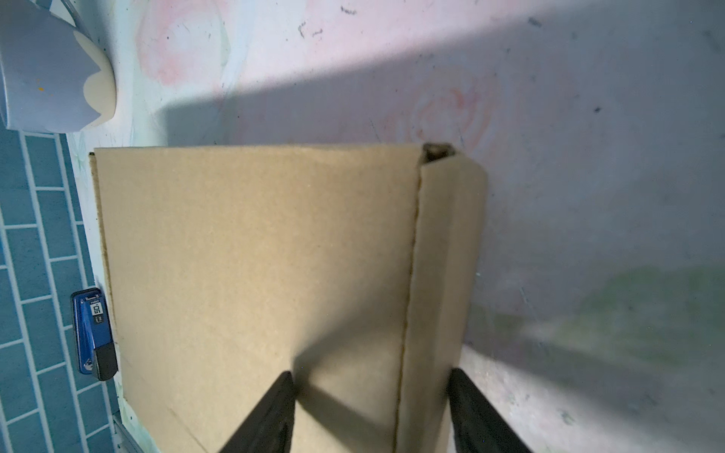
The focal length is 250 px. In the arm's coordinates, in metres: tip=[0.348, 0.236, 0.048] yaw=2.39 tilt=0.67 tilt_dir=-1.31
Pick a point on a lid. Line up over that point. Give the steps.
Lid: at (255, 255)
Going straight down, the gripper lands at: (367, 379)
Error right in the picture ≈ -0.040 m
Error up in the picture ≈ 0.042 m
Picture right, in the arm's axes = (cos(yaw), sin(yaw)) = (cos(2.39), sin(2.39)) = (-0.731, 0.683)
Picture up, in the arm's axes = (-sin(yaw), cos(yaw)) = (-0.683, -0.731)
Move = error right · picture right + error up · picture up = -0.040 · (-0.731, 0.683) + 0.042 · (-0.683, -0.731) = (0.001, -0.058) m
Goal = tip + move = (0.348, 0.236) + (0.001, -0.058) = (0.349, 0.178) m
Distance to move = √(0.001² + (-0.058)²) = 0.058 m
Lined up already (within 0.02 m)? 0.058 ≥ 0.02, so no
